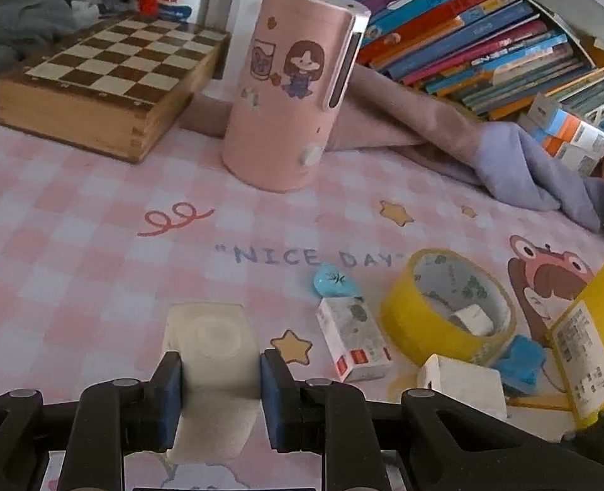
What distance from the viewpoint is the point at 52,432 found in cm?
8.2

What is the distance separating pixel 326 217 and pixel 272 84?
0.396 feet

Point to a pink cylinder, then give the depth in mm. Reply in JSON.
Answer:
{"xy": [294, 90], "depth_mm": 342}

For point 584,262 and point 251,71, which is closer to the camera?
point 251,71

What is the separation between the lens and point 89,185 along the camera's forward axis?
1.086ft

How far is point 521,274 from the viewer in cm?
44.1

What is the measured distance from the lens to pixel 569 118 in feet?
1.90

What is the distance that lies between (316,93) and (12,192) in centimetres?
24.1

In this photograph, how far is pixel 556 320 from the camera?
0.41 m

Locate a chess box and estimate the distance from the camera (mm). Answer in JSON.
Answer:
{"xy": [111, 78], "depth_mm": 368}

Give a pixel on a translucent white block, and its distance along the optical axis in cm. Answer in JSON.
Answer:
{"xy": [212, 336], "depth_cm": 14.2}

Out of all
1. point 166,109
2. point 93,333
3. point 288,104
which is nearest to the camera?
point 93,333

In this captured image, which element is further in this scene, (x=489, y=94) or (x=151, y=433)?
(x=489, y=94)

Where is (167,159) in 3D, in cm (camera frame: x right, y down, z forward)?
(-11.4, -7.4, 38.6)

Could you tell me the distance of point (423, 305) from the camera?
29.3 centimetres

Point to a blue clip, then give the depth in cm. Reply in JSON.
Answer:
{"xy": [330, 281], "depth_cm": 32.3}

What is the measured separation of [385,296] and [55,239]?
0.24 metres

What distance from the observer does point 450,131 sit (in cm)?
51.0

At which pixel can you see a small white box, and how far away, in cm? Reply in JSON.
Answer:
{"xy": [353, 339], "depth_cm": 28.3}

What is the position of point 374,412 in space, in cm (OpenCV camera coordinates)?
(1.7, 3.7, 9.9)

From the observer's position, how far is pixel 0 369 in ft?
0.66

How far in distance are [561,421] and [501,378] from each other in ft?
0.25

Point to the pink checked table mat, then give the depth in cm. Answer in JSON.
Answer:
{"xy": [4, 242], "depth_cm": 26.3}
